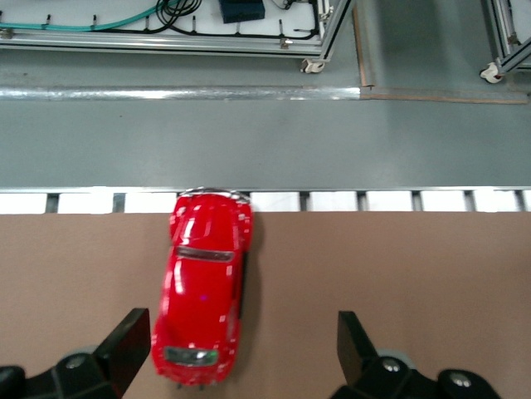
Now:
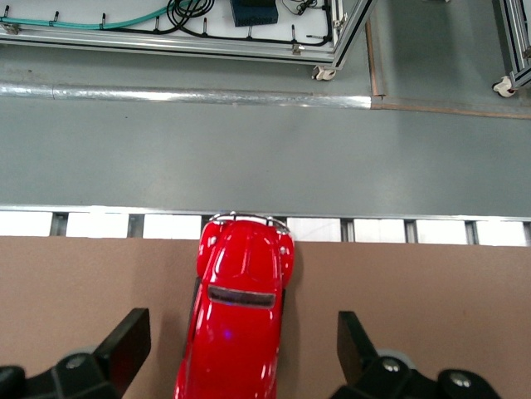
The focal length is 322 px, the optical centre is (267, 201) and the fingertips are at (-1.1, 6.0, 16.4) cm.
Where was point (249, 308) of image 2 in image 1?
[210, 262]
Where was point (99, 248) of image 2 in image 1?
[88, 222]
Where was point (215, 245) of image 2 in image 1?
[184, 214]
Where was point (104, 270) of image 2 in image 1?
[93, 240]
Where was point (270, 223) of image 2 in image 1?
[233, 195]
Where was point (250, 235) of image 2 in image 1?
[213, 205]
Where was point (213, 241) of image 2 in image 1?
[182, 210]
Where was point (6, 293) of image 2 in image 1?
[6, 261]
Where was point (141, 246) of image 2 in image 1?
[125, 219]
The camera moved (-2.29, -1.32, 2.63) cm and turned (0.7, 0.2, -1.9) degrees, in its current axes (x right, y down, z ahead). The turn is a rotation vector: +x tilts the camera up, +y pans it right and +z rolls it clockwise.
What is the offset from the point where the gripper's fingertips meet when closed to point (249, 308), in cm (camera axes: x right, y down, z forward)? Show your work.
In image 1: (210, 262)
Lens distortion: small
Corrected for the turn = (210, 262) rotated by (-0.7, -0.2, 1.9) degrees = (207, 264)
Shift in y = 264 - 308 = -44 px
Pixels from centre = 264 - 201 = 63 px
Depth = (focal length * move down - pixels from centre * move ahead) / shift = (322 * (-1.32) - 63 * 2.63) / (-44) = (-425.04 - 165.69) / (-44) = -590.73 / (-44) = 13.4 cm
Right of the camera = (x - centre x) * depth / focal length = (249 - 267) * 13.4 / 322 = -0.7 cm
Down from the camera = (y - centre y) * depth / focal length = (308 - 201) * 13.4 / 322 = 4.5 cm
From the fingertips = (right, down, depth) - fingertips = (-0.7, 4.5, 13.4) - (-1.1, 6.0, 16.4) = (0.4, -1.5, -3.0) cm
Between the fingers? no
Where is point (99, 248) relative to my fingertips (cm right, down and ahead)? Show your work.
In image 1: (88, 222)
Lens distortion: small
Corrected for the turn = (88, 222) rotated by (-0.7, -0.2, 1.9) degrees = (86, 220)
Shift in y = 220 - 248 = -28 px
Pixels from centre = 220 - 201 = 19 px
Depth = (focal length * move down - pixels from centre * move ahead) / shift = (322 * (-1.32) - 19 * 2.63) / (-28) = (-425.04 - 49.97) / (-28) = -475.01 / (-28) = 17.0 cm
Right of the camera = (x - centre x) * depth / focal length = (99 - 267) * 17.0 / 322 = -8.9 cm
Down from the camera = (y - centre y) * depth / focal length = (248 - 201) * 17.0 / 322 = 2.5 cm
From the fingertips = (right, down, depth) - fingertips = (-8.9, 2.5, 17.0) - (-1.1, 6.0, 16.4) = (-7.8, -3.5, 0.6) cm
Between the fingers? no
